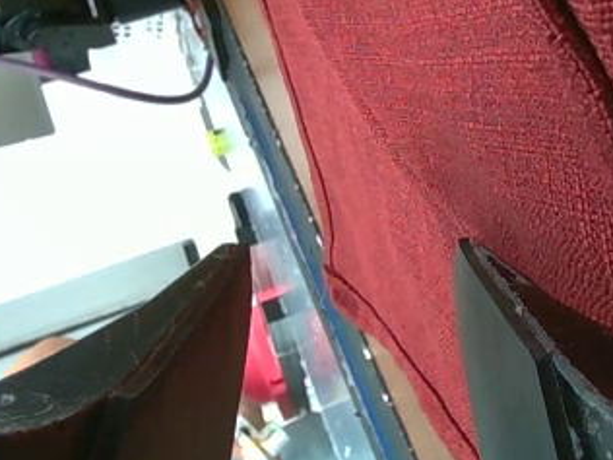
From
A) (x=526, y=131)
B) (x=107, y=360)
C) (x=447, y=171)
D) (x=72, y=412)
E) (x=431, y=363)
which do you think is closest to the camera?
(x=72, y=412)

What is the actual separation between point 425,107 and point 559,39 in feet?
0.197

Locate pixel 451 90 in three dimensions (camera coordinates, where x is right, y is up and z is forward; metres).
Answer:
(0.026, 0.025, 0.135)

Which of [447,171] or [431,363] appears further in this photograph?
[431,363]

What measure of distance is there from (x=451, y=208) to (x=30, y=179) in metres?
2.532

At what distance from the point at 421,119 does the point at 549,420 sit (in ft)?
0.284

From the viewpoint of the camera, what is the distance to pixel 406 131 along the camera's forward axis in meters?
0.170

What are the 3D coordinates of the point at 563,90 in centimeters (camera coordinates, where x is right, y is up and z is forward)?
(3.3, 1.8, 9.5)

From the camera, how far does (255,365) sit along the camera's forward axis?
46.99 inches

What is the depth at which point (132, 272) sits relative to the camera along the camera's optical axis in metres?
2.700

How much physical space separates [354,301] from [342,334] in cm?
12.4

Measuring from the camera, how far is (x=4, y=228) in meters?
2.550

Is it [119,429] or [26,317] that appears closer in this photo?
[119,429]

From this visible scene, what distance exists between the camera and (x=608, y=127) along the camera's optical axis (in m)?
0.087

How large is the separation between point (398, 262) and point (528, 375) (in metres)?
0.134

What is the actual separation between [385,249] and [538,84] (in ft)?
0.446

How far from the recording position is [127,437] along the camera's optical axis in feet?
0.247

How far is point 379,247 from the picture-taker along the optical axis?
24.4cm

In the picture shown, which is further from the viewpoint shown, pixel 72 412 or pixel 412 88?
pixel 412 88

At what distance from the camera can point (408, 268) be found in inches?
8.48

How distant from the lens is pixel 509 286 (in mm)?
116

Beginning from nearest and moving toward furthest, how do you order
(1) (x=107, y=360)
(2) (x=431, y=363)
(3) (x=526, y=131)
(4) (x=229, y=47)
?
1. (1) (x=107, y=360)
2. (3) (x=526, y=131)
3. (2) (x=431, y=363)
4. (4) (x=229, y=47)

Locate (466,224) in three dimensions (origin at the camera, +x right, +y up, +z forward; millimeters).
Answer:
(33, 1, 156)
